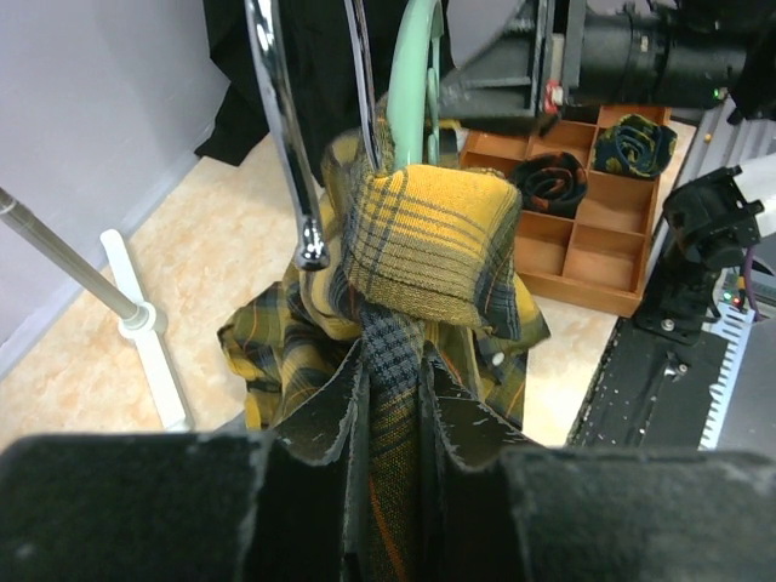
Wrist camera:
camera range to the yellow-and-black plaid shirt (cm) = 10.9
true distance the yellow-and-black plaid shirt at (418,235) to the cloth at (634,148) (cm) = 63.5
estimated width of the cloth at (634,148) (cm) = 9.2
